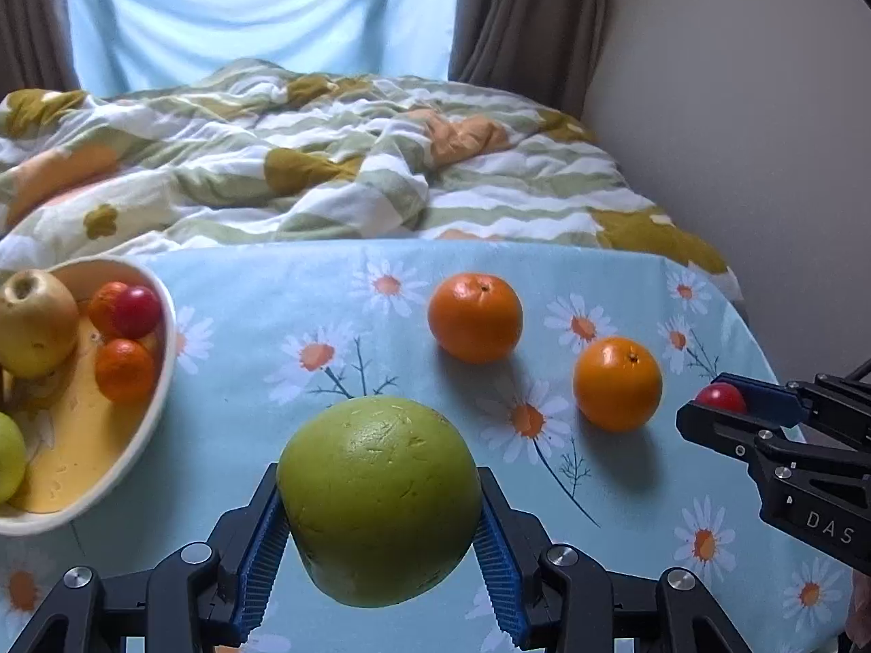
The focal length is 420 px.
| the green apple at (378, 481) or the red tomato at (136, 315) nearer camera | The green apple. |
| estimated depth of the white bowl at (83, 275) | 24.7 cm. |
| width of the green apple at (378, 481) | 4.2 cm. |
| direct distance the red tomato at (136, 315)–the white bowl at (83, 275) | 9.2 cm. |
